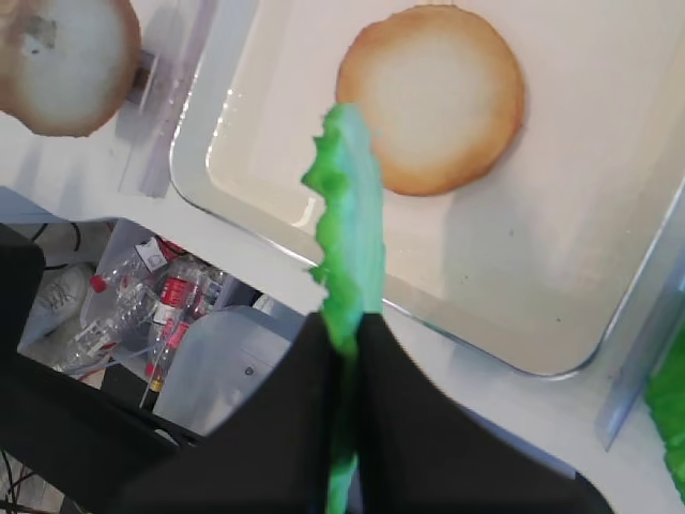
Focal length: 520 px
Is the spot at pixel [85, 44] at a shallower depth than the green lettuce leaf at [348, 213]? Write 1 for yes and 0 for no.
0
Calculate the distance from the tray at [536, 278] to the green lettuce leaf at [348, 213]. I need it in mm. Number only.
188
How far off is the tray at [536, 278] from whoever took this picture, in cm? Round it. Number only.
27
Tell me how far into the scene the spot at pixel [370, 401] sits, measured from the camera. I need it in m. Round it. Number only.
0.09
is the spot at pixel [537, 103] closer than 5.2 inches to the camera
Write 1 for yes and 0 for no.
0
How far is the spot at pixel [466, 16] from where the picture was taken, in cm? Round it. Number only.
27
